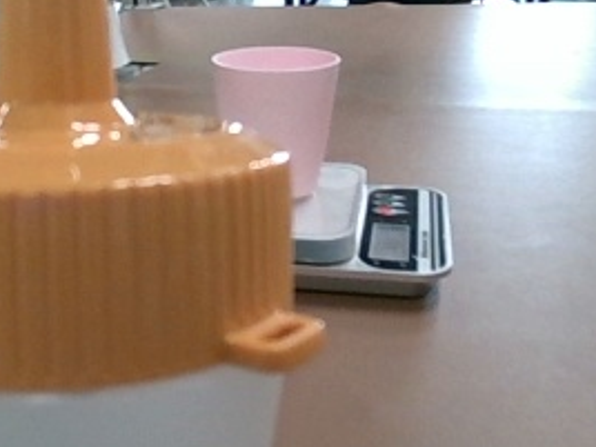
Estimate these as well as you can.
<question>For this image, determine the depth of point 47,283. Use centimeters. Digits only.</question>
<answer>7.2</answer>
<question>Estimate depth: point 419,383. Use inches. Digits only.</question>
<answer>16.3</answer>
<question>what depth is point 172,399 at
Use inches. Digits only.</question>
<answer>3.1</answer>
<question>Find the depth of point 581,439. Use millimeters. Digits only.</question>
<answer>379</answer>
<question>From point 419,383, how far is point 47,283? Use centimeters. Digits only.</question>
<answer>35.8</answer>
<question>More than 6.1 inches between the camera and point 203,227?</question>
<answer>No</answer>
